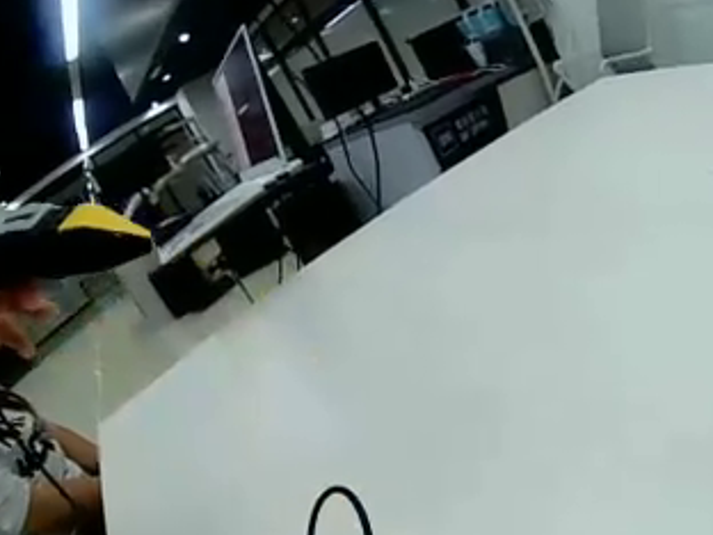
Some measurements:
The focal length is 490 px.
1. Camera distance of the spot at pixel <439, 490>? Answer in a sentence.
The spot at pixel <439, 490> appears at a camera distance of 8.3 inches.
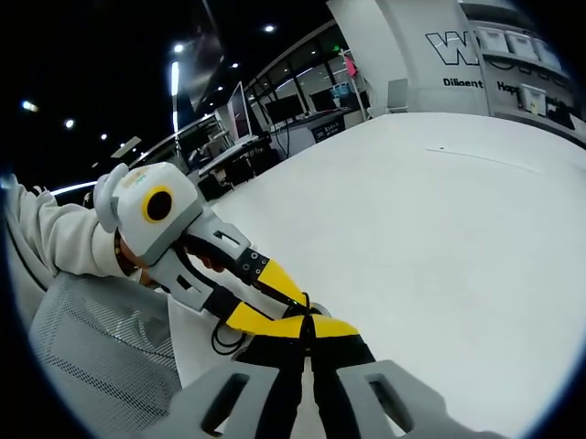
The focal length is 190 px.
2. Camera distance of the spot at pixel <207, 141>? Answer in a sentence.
The spot at pixel <207, 141> appears at a camera distance of 125.0 inches.
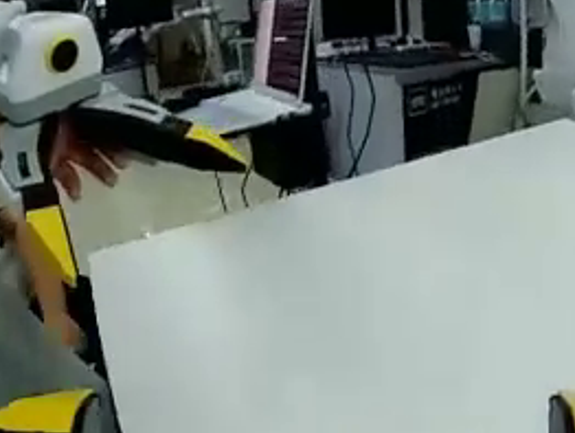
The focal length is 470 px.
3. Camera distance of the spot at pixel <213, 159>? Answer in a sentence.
The spot at pixel <213, 159> appears at a camera distance of 12.4 inches.
